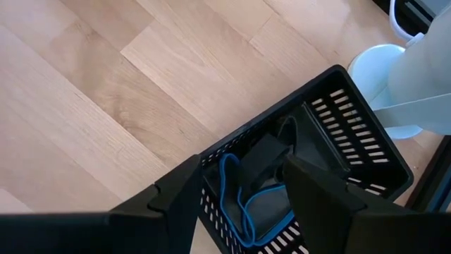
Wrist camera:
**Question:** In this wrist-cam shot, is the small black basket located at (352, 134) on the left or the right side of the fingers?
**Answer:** right

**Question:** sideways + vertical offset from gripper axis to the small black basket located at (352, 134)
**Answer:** 104 mm to the right, 23 mm down

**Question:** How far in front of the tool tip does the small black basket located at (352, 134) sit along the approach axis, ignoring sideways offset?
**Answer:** 93 mm

